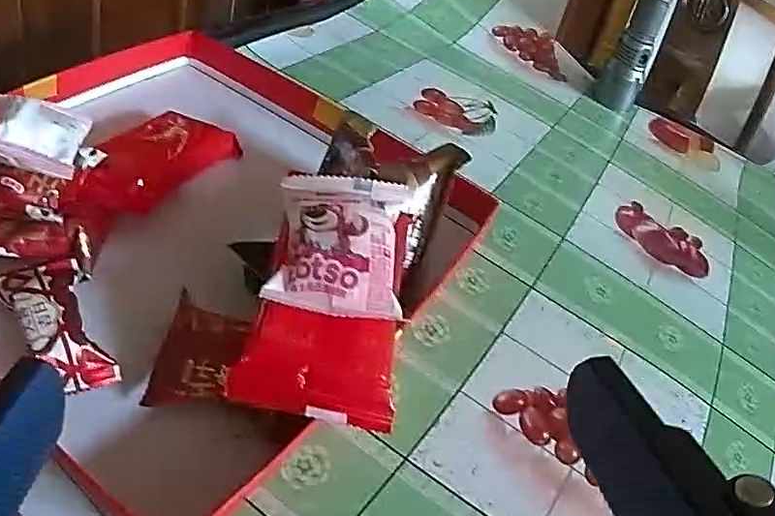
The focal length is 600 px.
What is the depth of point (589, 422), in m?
0.092
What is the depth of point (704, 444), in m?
0.251
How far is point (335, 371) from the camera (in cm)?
21.2
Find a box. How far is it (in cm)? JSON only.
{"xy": [165, 470], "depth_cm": 20.5}
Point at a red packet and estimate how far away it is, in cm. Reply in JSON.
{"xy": [316, 366], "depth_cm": 21.2}
